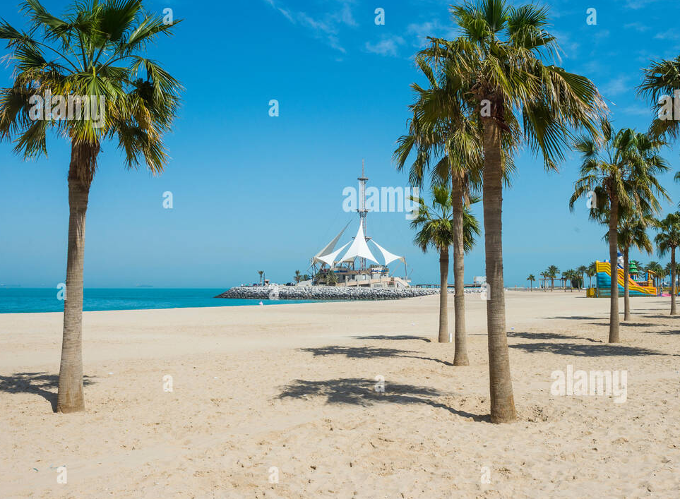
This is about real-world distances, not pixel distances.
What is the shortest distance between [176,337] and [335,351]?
984cm

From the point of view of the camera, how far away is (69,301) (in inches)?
380

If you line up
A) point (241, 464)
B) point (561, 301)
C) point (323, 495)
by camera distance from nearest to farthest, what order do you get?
1. point (323, 495)
2. point (241, 464)
3. point (561, 301)

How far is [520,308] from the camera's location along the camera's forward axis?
51912 millimetres

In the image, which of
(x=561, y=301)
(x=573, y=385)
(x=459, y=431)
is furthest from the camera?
(x=561, y=301)

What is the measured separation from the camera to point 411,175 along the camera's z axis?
16200 mm

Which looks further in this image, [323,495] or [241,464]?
[241,464]

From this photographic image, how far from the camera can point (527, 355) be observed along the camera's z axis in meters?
16.5

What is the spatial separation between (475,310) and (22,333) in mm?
36416

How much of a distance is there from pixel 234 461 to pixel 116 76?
7.13 metres

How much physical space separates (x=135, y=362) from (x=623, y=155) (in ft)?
60.9

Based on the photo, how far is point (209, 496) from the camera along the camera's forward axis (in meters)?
5.88

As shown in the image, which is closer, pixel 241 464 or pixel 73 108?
pixel 241 464

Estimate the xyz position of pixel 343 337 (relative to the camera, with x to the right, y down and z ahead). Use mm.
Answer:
(205, 3929, 23467)

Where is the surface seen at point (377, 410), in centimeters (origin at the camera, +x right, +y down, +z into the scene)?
(71, 297, 970)

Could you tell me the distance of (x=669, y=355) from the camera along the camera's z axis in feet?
52.2

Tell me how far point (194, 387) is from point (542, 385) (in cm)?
798

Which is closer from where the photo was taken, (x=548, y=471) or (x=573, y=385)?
(x=548, y=471)

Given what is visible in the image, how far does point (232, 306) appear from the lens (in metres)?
57.5

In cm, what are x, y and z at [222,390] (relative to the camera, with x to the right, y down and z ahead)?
(-256, 312, 1190)

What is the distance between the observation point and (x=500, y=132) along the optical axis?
9.22 meters

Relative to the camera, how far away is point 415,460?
691 centimetres

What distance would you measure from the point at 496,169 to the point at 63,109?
732cm
